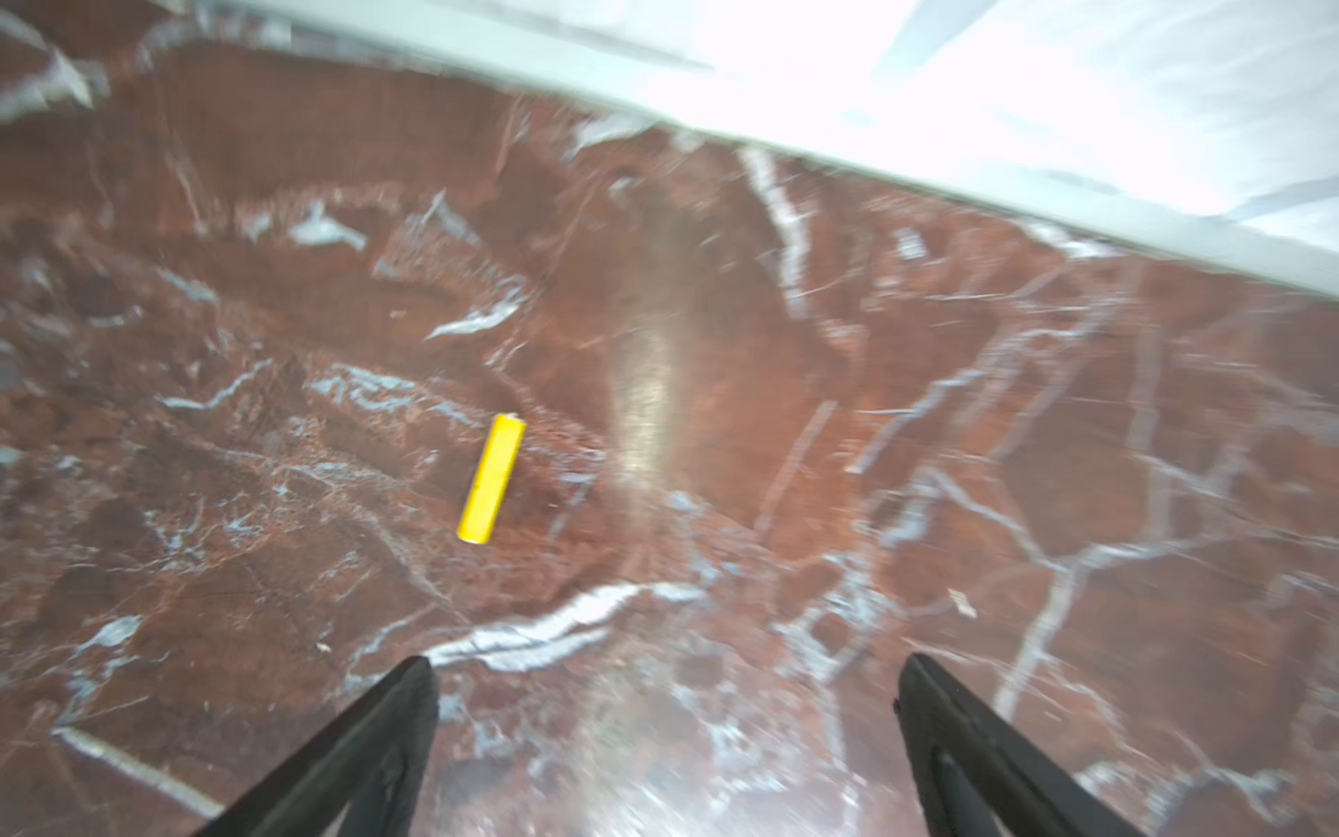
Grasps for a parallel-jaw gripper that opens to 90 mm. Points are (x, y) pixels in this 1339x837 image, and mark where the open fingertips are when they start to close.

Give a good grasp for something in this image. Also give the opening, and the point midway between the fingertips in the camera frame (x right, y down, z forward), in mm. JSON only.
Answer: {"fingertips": [[450, 462], [538, 492]], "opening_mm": 33, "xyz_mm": [-62, 21, 170]}

